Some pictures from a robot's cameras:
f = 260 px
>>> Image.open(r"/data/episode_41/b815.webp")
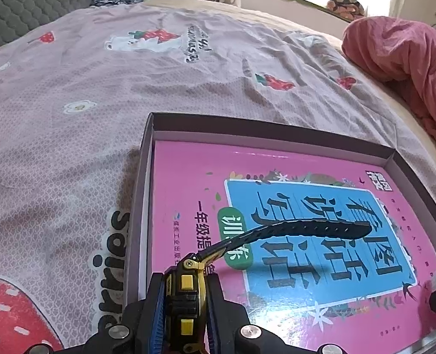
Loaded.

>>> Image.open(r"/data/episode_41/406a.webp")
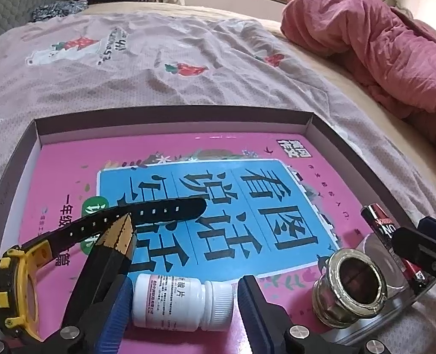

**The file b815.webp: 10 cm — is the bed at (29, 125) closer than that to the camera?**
no

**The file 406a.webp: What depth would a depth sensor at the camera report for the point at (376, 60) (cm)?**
61.8 cm

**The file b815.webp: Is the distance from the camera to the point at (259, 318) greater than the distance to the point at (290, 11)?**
no

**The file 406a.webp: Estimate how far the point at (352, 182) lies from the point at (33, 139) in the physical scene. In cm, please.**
30.6 cm

